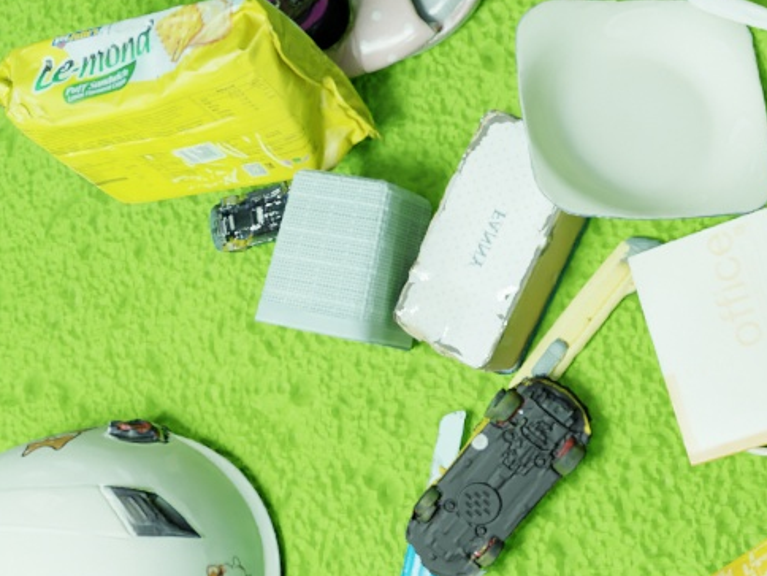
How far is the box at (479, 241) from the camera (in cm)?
99.5
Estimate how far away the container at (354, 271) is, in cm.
102.3
